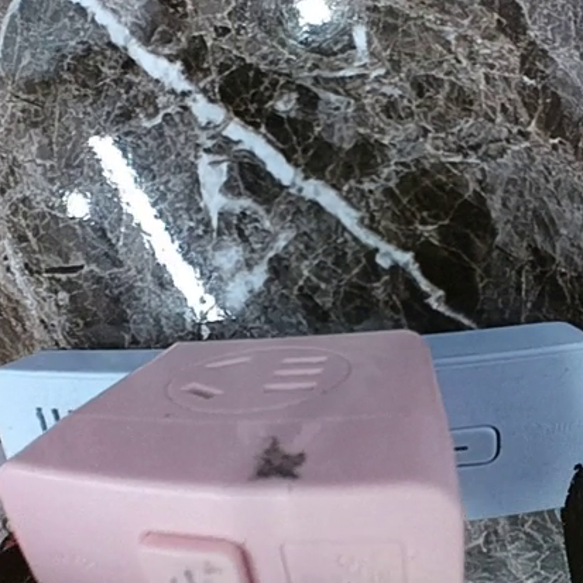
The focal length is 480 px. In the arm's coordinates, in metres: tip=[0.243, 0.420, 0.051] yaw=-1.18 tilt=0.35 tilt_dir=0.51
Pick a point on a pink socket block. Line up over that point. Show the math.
Pink socket block: at (257, 465)
Where the gripper would land: (370, 425)
Offset right in the picture ~ -0.009 m
Offset up in the picture ~ 0.033 m, after correcting for the viewing angle (in raw pixels, the point is below the landing spot)
Picture right, in the arm's axes = (cos(yaw), sin(yaw)) = (cos(-1.18), sin(-1.18)) = (0.381, -0.925)
Picture up, in the arm's axes = (-sin(yaw), cos(yaw)) = (0.925, 0.381)
Move = offset right * picture right + offset up * picture up = -0.009 * (0.381, -0.925) + 0.033 * (0.925, 0.381) = (0.027, 0.021) m
Target = tip + move = (0.243, 0.420) + (0.027, 0.021) = (0.270, 0.441) m
Length of the move = sqrt(0.027**2 + 0.021**2) = 0.034 m
Lined up before moving (within 0.02 m)? 0.034 >= 0.02, so no
